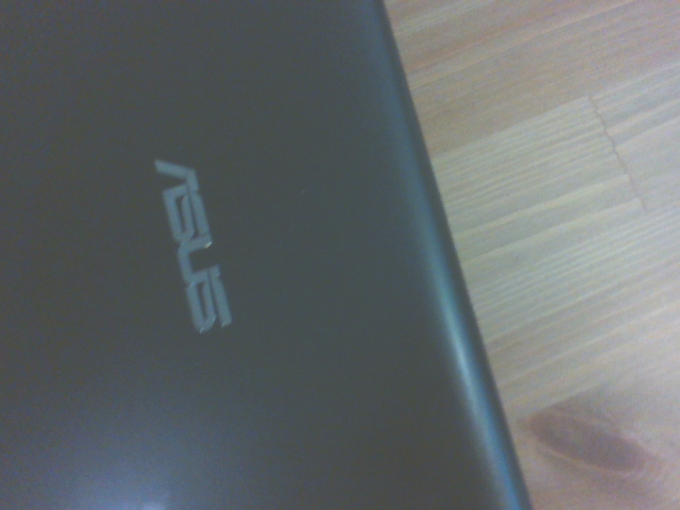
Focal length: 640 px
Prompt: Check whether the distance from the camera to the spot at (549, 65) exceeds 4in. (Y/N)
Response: Y.

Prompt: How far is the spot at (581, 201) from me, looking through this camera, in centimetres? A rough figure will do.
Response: ~23cm.

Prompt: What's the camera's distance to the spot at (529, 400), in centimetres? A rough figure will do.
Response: ~22cm.

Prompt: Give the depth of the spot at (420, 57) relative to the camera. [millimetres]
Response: ~238mm.

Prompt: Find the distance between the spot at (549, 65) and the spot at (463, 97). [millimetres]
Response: ~34mm.

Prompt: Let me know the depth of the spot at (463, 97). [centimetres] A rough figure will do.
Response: ~24cm.

